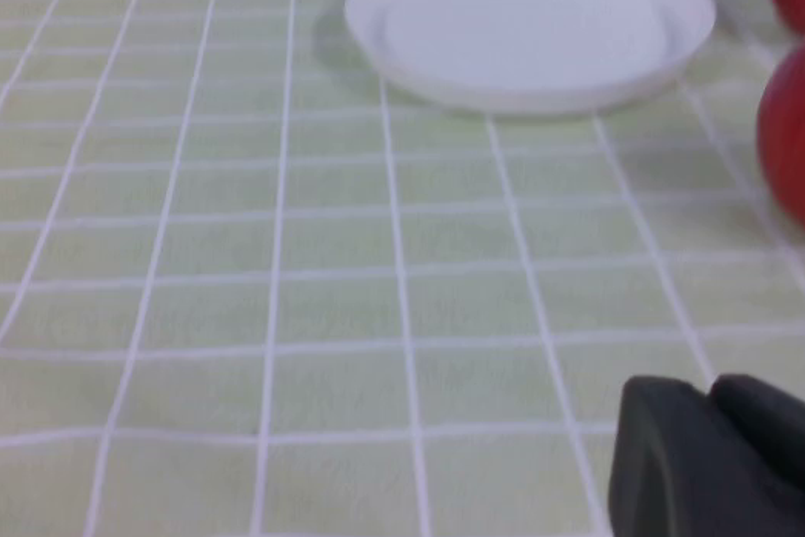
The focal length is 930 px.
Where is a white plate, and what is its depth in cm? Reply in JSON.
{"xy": [527, 20], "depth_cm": 54.6}
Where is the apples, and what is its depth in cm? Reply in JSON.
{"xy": [801, 128], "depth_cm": 34.9}
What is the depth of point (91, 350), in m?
0.361
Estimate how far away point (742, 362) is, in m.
0.328
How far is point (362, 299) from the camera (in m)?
0.372
